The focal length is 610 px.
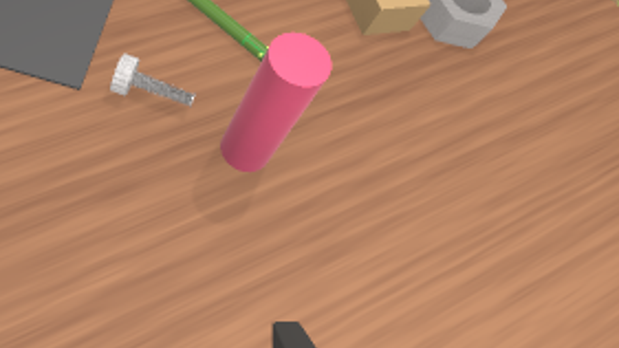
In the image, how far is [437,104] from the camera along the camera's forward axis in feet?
1.156

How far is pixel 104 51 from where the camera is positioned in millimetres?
292

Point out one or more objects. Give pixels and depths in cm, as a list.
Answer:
- pen [212, 12]: 31.7 cm
- cylinder [274, 100]: 23.9 cm
- bolt [142, 82]: 27.9 cm

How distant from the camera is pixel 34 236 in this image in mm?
245

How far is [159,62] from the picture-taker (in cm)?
30.1
